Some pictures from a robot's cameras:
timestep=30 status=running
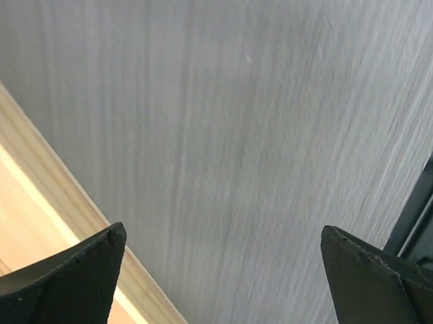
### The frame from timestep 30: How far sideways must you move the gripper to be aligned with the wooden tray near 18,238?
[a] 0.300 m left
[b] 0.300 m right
[a] 0.300 m left

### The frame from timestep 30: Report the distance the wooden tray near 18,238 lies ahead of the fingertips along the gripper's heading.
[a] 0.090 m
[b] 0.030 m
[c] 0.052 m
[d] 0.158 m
[d] 0.158 m

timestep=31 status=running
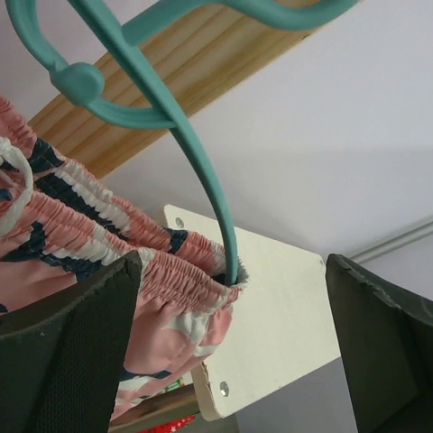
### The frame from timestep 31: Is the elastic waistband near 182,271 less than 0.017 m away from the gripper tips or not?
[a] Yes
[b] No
[b] No

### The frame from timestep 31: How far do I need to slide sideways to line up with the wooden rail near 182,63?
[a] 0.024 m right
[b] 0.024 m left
[b] 0.024 m left

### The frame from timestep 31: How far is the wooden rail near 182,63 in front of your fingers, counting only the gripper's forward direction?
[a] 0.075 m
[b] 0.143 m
[a] 0.075 m

